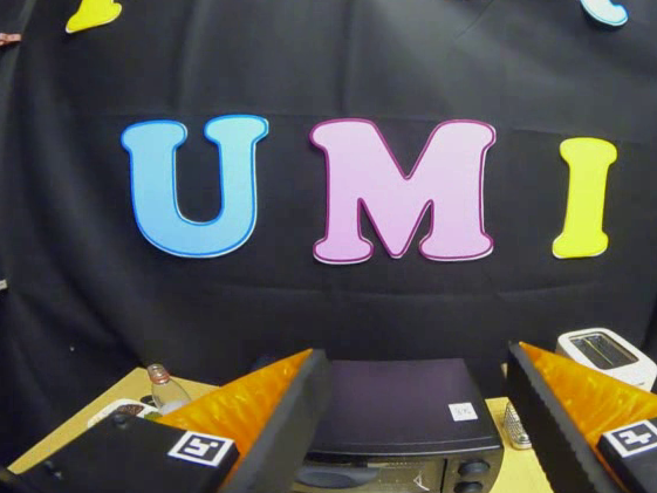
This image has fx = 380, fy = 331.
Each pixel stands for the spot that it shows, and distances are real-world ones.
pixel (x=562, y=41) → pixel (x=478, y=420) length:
82.8 cm
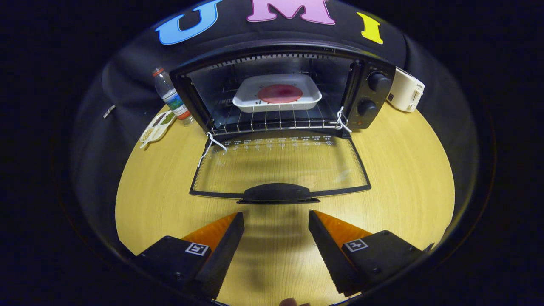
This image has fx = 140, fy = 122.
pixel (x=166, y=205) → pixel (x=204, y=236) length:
20.0 cm
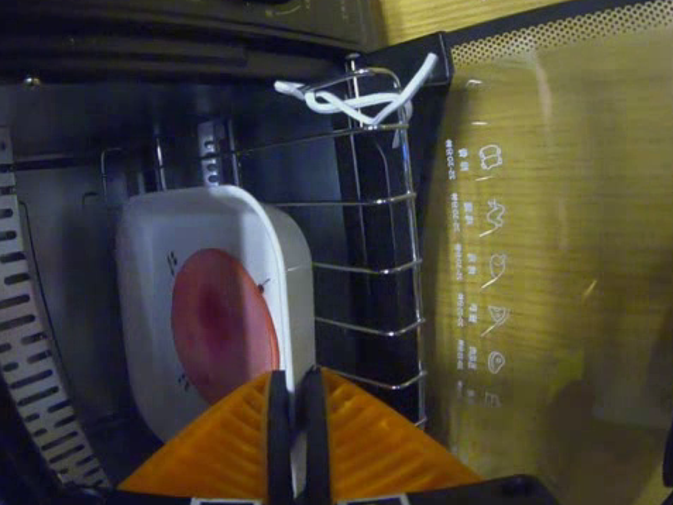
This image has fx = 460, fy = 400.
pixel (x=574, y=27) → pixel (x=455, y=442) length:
22.2 cm
